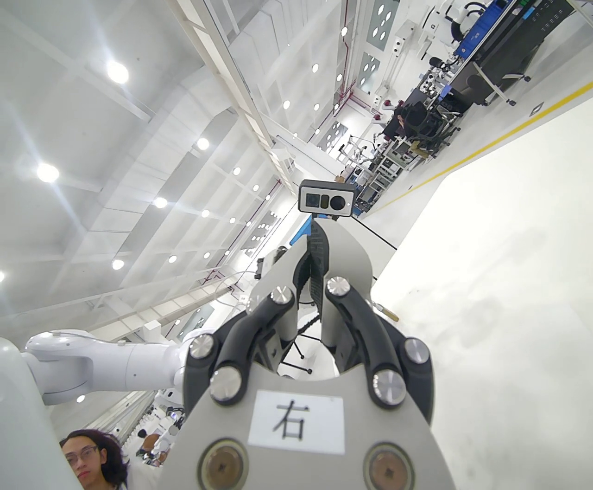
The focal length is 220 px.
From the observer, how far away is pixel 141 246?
13.587 feet

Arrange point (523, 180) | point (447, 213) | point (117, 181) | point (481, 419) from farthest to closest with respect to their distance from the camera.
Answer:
point (117, 181)
point (447, 213)
point (523, 180)
point (481, 419)

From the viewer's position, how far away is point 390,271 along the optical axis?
1.888 feet

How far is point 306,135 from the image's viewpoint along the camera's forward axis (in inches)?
258.85

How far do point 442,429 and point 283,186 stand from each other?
22.190 feet

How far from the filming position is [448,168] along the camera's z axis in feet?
10.047

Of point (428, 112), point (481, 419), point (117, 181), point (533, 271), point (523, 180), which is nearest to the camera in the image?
point (481, 419)

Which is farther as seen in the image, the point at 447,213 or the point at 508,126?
the point at 508,126

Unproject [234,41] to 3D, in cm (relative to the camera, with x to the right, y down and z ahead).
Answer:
(-98.2, -274.7, 313.1)

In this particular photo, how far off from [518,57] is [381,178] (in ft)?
12.977

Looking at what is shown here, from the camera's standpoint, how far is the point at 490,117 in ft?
9.056

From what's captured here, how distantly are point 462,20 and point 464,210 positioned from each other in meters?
4.005

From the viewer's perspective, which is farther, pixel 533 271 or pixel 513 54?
pixel 513 54

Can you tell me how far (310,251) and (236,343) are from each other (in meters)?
0.060

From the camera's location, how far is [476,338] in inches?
9.09

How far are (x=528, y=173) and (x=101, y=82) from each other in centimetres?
354.4

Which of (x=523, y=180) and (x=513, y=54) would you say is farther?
(x=513, y=54)

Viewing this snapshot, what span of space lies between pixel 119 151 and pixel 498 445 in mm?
4006

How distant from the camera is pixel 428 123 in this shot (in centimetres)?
389.0

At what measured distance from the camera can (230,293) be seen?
21.138 ft

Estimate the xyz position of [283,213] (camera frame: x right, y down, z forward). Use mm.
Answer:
(-495, -494, 6642)

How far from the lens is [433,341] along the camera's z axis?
288 millimetres

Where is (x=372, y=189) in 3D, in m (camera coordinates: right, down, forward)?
(1.961, -1.119, 6.092)
